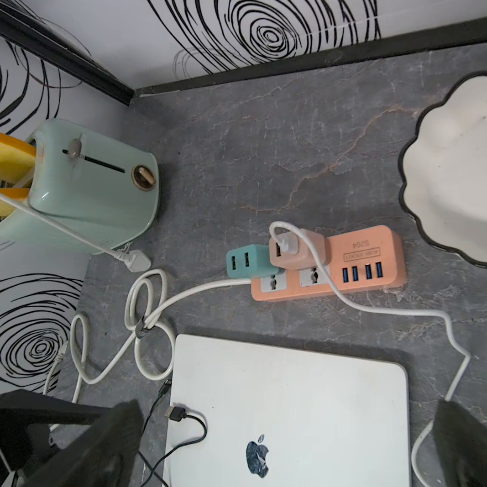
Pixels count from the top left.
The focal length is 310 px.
Operator: how much to nudge the hand left or right for the peach plastic power strip
In cm, please.
Robot: 6.7 cm right
Operator: what sideways move puts the gripper in line with the teal plug? In cm, please.
Robot: 4.1 cm left
Operator: From the tips of the fingers, how far forward along the approach axis is the peach plastic power strip? In cm, please.
Robot: 17.8 cm
Operator: Along the approach direction, how far must the gripper still advance to reach the teal plug? In cm, please.
Robot: 18.7 cm
